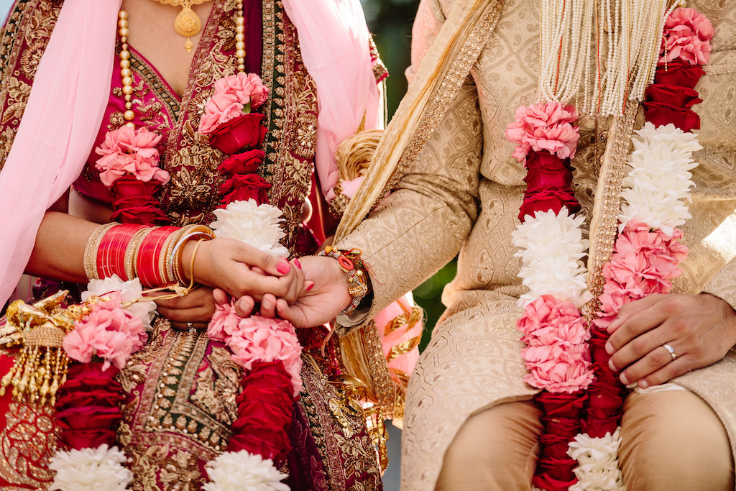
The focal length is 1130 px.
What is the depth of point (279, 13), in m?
1.316
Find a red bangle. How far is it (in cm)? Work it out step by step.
Pixel: (152, 256)
Endpoints: (145, 285), (160, 226)
Span in pixels = sqrt((160 - 145)^2 + (285 - 226)^2) = 61 px
Actual span: about 6.3 cm
Depth = focal length * actual span / span in pixels = 1130 * 6.3 / 61 = 116.7 cm
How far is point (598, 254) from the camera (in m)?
1.172
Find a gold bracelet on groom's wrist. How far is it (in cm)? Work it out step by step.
Pixel: (353, 272)
Endpoints: (343, 250), (360, 303)
Span in pixels = sqrt((360 - 343)^2 + (303 - 250)^2) = 56 px
Actual span: about 6.0 cm
Depth = focal length * actual span / span in pixels = 1130 * 6.0 / 56 = 121.1 cm
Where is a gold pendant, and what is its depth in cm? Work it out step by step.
Pixel: (187, 25)
Endpoints: (187, 2), (189, 52)
Span in pixels = sqrt((189 - 187)^2 + (52 - 2)^2) = 50 px
Actual span: about 5.7 cm
Depth = focal length * actual span / span in pixels = 1130 * 5.7 / 50 = 128.8 cm
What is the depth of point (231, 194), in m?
1.248
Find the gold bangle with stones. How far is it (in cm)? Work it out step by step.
Pixel: (180, 249)
Endpoints: (175, 277), (202, 225)
Span in pixels = sqrt((202 - 175)^2 + (277 - 225)^2) = 59 px
Actual span: about 6.2 cm
Depth = focal length * actual span / span in pixels = 1130 * 6.2 / 59 = 118.7 cm
